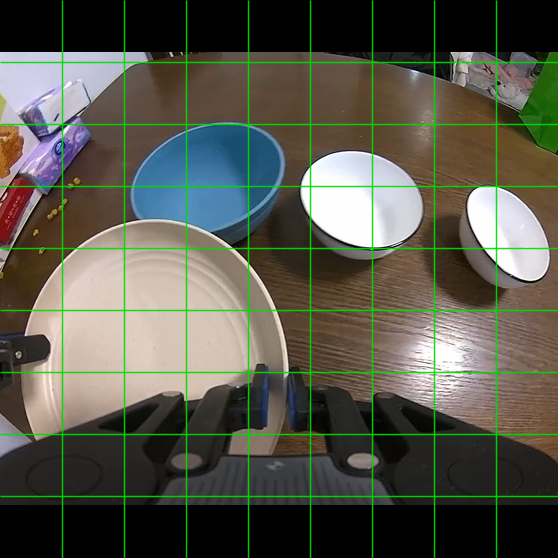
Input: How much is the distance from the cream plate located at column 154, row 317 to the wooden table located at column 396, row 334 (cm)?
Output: 20.8
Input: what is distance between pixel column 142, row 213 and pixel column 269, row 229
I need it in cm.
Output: 13.0
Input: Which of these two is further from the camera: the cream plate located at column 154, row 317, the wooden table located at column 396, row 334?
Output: wooden table
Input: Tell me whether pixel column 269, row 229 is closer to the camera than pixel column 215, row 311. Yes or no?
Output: no
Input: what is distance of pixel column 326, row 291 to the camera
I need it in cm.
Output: 28.2
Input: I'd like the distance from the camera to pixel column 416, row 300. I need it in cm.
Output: 27.3
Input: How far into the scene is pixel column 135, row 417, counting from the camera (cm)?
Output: 7.2
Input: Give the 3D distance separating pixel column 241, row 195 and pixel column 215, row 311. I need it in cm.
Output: 19.3
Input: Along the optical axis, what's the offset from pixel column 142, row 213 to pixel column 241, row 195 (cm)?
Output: 7.4
